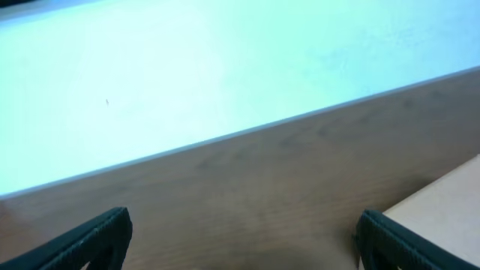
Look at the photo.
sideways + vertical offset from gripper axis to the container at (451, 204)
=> Right: 23 cm; down: 11 cm
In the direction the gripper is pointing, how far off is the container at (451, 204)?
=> 13 cm
